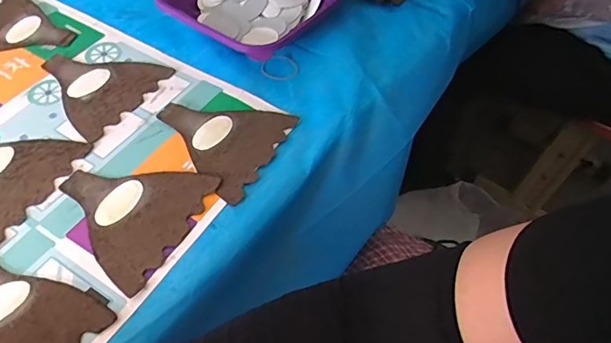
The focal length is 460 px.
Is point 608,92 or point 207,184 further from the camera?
point 608,92

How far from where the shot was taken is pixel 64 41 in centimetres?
53.5

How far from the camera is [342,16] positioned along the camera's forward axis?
578 mm

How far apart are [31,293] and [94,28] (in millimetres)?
335

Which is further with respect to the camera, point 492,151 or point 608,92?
point 492,151

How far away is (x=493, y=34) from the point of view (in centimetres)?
89.4

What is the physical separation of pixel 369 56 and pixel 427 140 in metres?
0.932

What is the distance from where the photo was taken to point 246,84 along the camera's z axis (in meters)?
0.512

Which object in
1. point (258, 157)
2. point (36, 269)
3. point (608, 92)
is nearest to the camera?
point (36, 269)

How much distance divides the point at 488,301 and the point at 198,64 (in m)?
0.410

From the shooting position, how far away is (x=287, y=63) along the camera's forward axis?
0.535 metres

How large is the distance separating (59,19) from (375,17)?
39.2 centimetres

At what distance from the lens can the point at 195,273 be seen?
1.246ft

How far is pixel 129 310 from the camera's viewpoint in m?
0.357

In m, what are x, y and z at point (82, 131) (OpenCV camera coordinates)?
(-0.222, -0.040, 0.457)

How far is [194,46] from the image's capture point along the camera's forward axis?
1.783 feet

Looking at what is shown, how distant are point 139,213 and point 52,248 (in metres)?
0.073

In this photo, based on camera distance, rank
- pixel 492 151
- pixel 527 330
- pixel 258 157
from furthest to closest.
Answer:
pixel 492 151 > pixel 258 157 > pixel 527 330

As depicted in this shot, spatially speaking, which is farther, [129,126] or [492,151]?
[492,151]

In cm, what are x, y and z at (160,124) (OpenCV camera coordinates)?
(-14.7, -4.8, 46.6)

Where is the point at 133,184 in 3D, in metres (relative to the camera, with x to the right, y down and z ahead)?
(-0.157, 0.011, 0.419)

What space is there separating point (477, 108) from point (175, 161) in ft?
3.213

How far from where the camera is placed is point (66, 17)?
0.564 meters
